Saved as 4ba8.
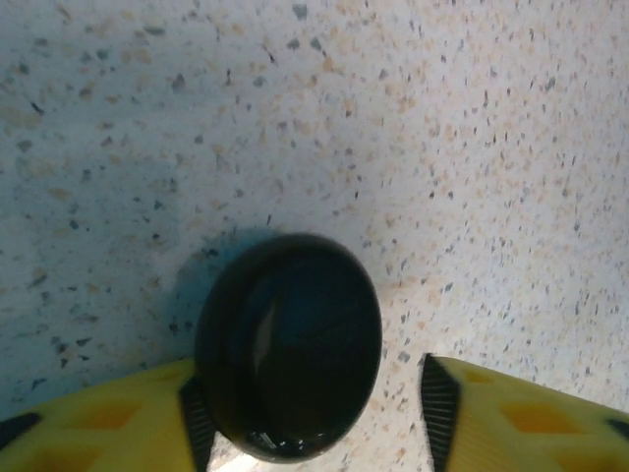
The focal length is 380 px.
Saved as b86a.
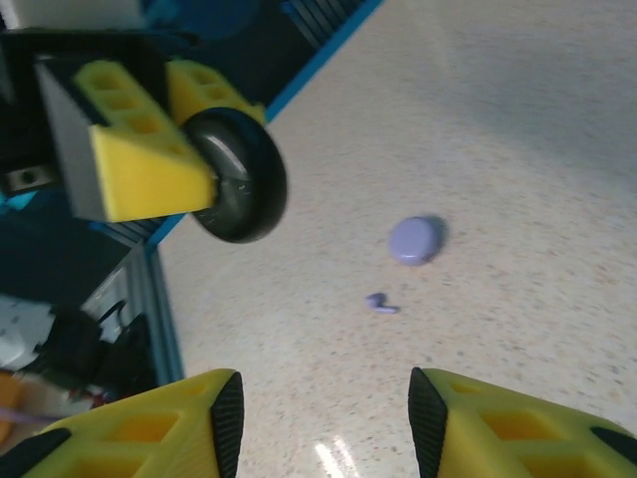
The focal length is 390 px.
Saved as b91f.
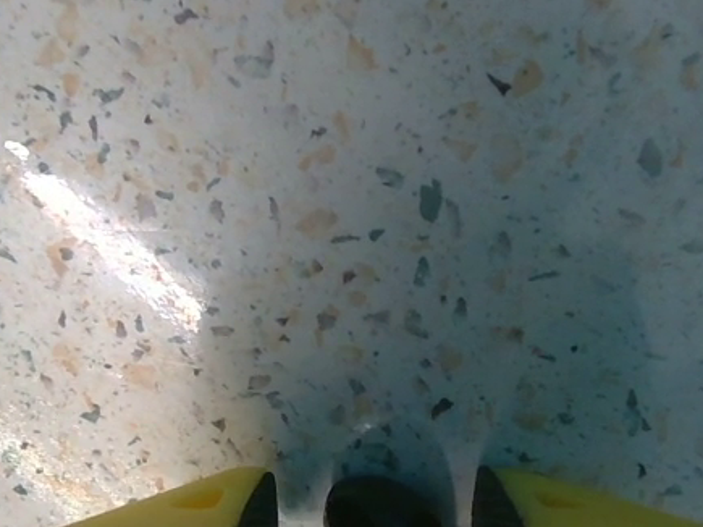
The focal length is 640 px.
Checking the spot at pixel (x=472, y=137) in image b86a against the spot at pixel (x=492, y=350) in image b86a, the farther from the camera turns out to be the spot at pixel (x=472, y=137) in image b86a.
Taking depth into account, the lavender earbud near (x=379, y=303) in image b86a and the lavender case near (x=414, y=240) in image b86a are 68 mm apart.
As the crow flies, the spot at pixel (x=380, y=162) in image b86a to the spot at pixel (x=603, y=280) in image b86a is 267 mm.
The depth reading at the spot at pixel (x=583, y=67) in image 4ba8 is 159 mm.
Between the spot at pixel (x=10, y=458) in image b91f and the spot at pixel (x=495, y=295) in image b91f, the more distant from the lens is the spot at pixel (x=10, y=458) in image b91f.
